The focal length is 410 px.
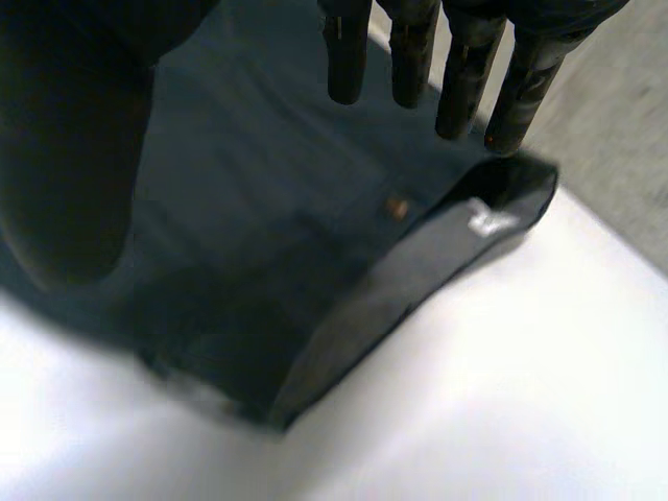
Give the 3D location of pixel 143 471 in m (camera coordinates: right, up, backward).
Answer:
(-0.112, -0.134, -0.244)

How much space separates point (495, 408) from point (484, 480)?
0.058m

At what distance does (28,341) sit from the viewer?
0.866 feet

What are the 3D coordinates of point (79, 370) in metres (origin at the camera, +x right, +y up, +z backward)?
(-0.162, -0.080, -0.264)

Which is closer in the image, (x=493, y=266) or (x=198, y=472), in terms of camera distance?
(x=198, y=472)

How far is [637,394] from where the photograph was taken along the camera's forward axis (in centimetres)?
38.9

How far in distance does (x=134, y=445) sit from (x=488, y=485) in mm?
245

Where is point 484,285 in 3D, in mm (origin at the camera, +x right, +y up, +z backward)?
(157, -39, -417)

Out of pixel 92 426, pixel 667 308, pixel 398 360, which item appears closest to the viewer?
pixel 92 426

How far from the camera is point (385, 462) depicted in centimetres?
28.5

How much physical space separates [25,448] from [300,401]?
16.3 centimetres

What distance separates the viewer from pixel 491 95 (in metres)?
0.668

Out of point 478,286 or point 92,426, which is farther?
point 478,286

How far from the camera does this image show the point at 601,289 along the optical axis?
1.551ft

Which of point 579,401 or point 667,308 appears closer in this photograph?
point 579,401

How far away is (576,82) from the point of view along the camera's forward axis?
1.889ft

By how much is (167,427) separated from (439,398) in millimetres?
202

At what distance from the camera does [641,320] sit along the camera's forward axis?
46.0 centimetres

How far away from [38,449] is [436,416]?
26.4cm

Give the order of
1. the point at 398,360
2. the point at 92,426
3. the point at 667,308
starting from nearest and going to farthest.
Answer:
the point at 92,426
the point at 398,360
the point at 667,308

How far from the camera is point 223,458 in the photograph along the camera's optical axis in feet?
0.851

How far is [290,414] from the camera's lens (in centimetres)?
28.2

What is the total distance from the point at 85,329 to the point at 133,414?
0.221 feet
